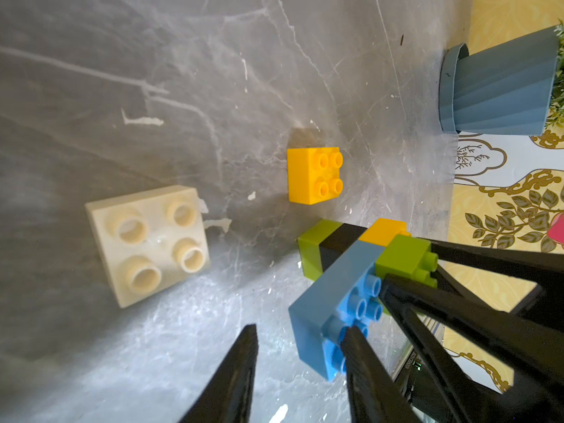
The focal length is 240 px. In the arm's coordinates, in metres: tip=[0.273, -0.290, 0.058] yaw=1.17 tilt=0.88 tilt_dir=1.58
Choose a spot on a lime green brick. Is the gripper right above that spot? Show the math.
Lime green brick: at (322, 230)
Spot straight below the gripper: (228, 295)
Offset right in the picture ≈ 0.073 m
Offset up in the picture ≈ 0.022 m
Picture right, in the arm's axes = (cos(yaw), sin(yaw)) = (cos(1.17), sin(1.17)) = (0.390, 0.921)
Picture up, in the arm's axes = (-sin(yaw), cos(yaw)) = (-0.921, 0.390)
Move = offset right × picture right + offset up × picture up = 0.073 × (0.390, 0.921) + 0.022 × (-0.921, 0.390) = (0.008, 0.076) m
Target = tip + move = (0.273, -0.290) + (0.008, 0.076) = (0.281, -0.214) m
Length of the move = √(0.008² + 0.076²) = 0.076 m
Lined up (within 0.02 m)? 0.076 ≥ 0.02, so no
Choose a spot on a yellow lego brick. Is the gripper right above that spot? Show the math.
Yellow lego brick: at (315, 184)
Spot straight below the gripper: (228, 295)
Offset right in the picture ≈ 0.049 m
Offset up in the picture ≈ 0.056 m
Picture right, in the arm's axes = (cos(yaw), sin(yaw)) = (cos(1.17), sin(1.17)) = (0.390, 0.921)
Picture up, in the arm's axes = (-sin(yaw), cos(yaw)) = (-0.921, 0.390)
Move = offset right × picture right + offset up × picture up = 0.049 × (0.390, 0.921) + 0.056 × (-0.921, 0.390) = (-0.032, 0.067) m
Target = tip + move = (0.273, -0.290) + (-0.032, 0.067) = (0.241, -0.223) m
Length of the move = √((-0.032)² + 0.067²) = 0.074 m
Lined up (within 0.02 m)? 0.074 ≥ 0.02, so no
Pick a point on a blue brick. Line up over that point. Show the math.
Blue brick: at (343, 293)
Spot straight below the gripper: (228, 295)
Offset right in the picture ≈ 0.028 m
Offset up in the picture ≈ 0.010 m
Picture right, in the arm's axes = (cos(yaw), sin(yaw)) = (cos(1.17), sin(1.17)) = (0.390, 0.921)
Picture up, in the arm's axes = (-sin(yaw), cos(yaw)) = (-0.921, 0.390)
Move = offset right × picture right + offset up × picture up = 0.028 × (0.390, 0.921) + 0.010 × (-0.921, 0.390) = (0.002, 0.030) m
Target = tip + move = (0.273, -0.290) + (0.002, 0.030) = (0.275, -0.260) m
Length of the move = √(0.002² + 0.030²) = 0.030 m
Lined up already (within 0.02 m)? 0.030 ≥ 0.02, so no
